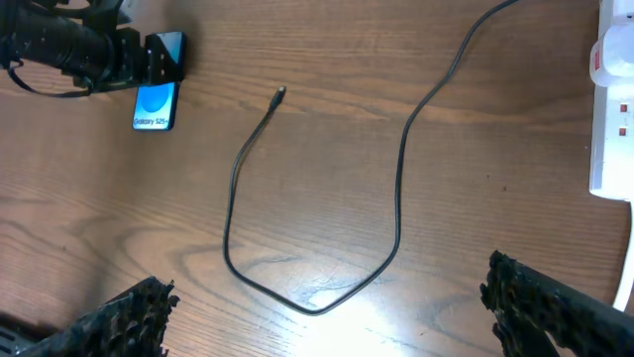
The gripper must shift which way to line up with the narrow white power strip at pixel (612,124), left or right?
Right
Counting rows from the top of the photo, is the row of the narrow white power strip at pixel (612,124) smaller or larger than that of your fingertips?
Smaller
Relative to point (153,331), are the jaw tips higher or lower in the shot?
Higher
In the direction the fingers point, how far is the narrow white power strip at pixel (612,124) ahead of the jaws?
21.6 cm
